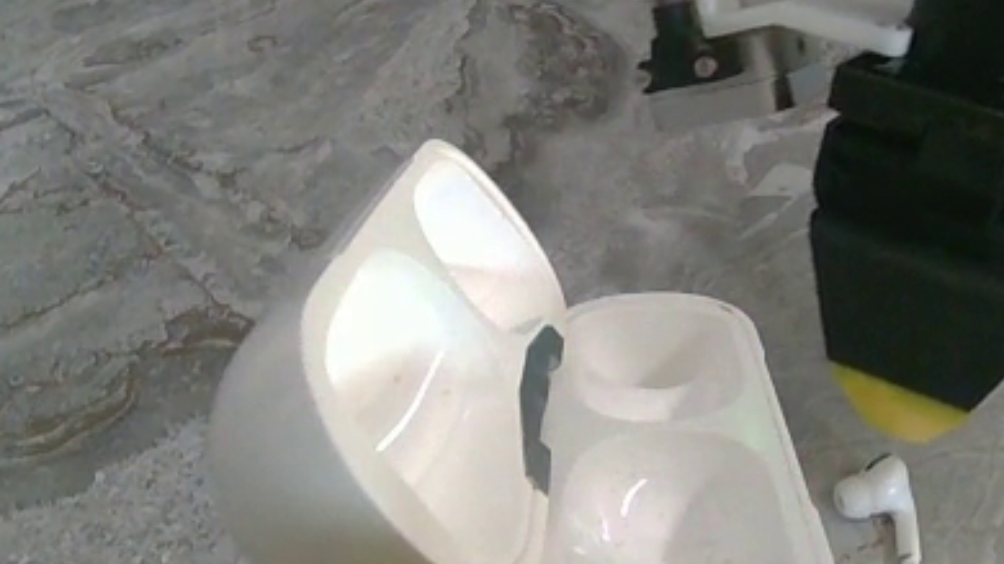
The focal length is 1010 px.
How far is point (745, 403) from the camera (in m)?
0.07
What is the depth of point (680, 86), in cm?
24.6
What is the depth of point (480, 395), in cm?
7.0
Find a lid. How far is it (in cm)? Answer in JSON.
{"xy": [379, 462], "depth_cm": 5.8}
